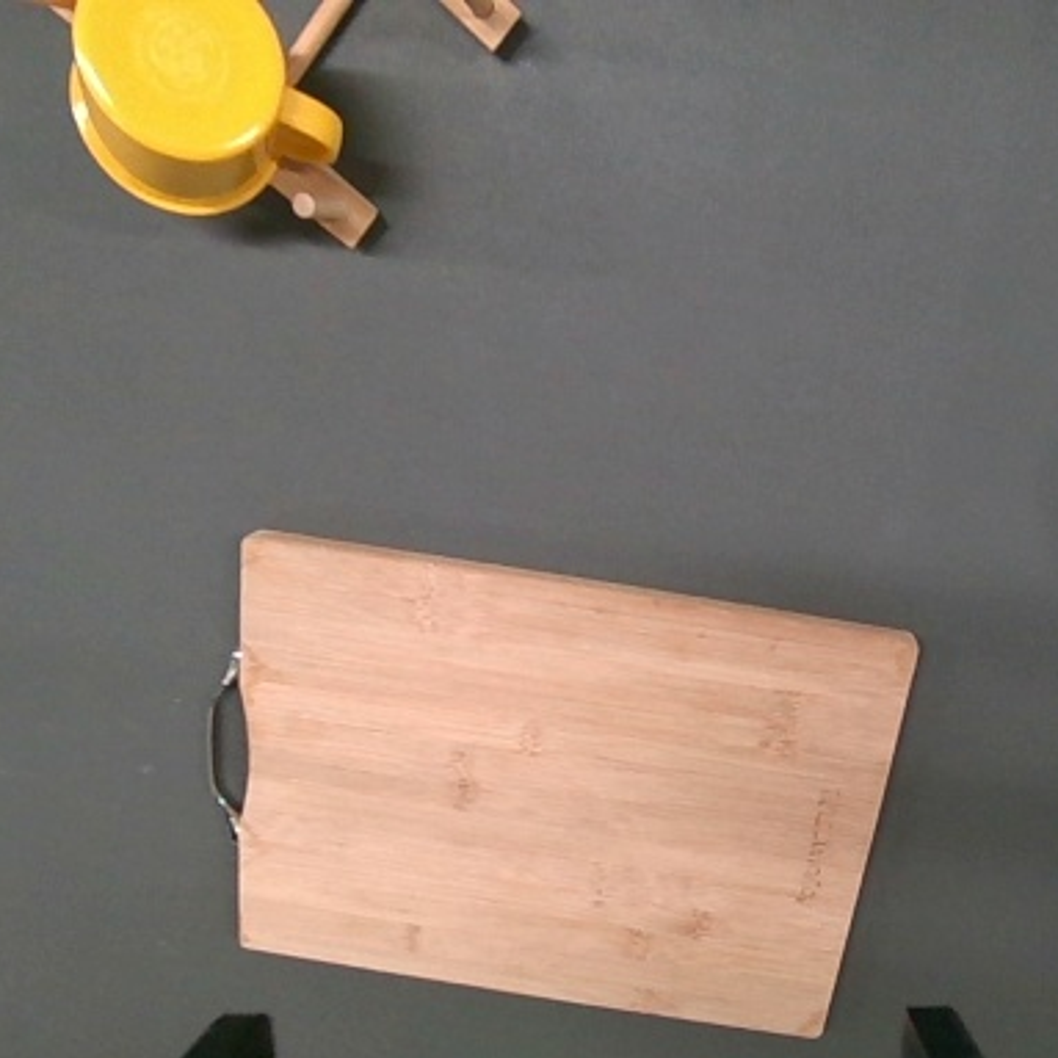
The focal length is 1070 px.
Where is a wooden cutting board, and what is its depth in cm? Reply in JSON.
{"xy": [556, 813], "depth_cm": 55.5}
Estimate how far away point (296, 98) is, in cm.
38.9
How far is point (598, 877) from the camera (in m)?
0.567
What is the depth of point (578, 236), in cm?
47.1
